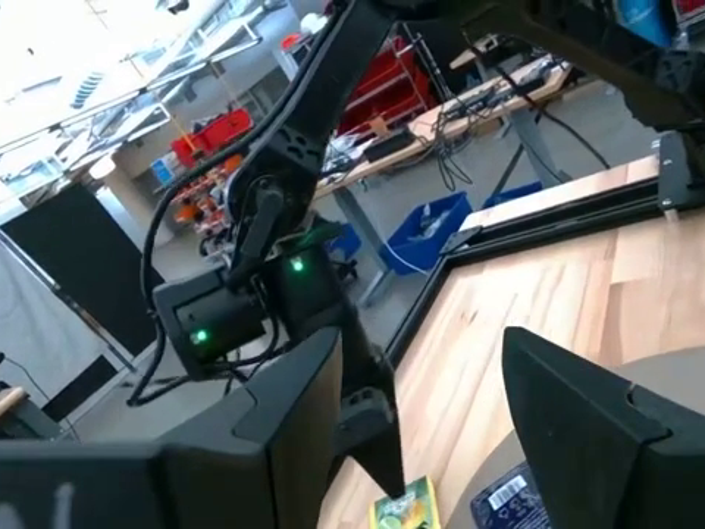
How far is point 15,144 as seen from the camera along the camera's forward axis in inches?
179.35

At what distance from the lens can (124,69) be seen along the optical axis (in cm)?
491.1

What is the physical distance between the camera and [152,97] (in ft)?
16.552

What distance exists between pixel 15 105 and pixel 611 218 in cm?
541.5

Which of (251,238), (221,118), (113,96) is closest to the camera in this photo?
(251,238)

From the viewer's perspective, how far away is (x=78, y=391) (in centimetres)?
412.8

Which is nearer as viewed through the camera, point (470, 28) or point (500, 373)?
point (470, 28)

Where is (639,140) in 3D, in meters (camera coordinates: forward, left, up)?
(2.588, -1.627, 0.704)

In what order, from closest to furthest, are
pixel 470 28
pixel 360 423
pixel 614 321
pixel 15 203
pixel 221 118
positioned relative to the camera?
pixel 360 423 → pixel 470 28 → pixel 614 321 → pixel 221 118 → pixel 15 203

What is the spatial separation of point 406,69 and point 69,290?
357.3 centimetres

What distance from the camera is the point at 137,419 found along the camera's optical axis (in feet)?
11.438

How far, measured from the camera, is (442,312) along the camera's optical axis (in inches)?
25.45

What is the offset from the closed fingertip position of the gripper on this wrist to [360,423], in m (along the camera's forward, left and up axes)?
(0.189, 0.011, -0.080)

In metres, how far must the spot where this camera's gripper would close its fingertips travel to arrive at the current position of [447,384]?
0.428

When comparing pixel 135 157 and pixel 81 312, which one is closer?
pixel 81 312

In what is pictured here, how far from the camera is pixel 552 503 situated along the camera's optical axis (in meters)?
0.080

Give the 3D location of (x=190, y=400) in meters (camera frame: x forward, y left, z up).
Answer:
(3.232, 1.080, -0.909)

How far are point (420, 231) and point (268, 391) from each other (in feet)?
9.840

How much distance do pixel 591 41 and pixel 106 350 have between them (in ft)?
15.406

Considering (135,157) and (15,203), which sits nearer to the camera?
(15,203)

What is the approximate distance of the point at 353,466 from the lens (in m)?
0.488

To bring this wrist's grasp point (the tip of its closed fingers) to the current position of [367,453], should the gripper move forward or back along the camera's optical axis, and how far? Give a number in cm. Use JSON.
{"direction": "forward", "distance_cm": 23.4}

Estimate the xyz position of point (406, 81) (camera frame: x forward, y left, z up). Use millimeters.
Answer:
(4605, -526, 1777)

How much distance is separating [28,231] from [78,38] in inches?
77.25

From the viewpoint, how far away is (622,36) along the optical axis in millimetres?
427

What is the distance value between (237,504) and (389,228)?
3.433m

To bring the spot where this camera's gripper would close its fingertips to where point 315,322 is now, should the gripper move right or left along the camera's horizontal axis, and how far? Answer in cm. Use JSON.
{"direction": "left", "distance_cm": 4.4}
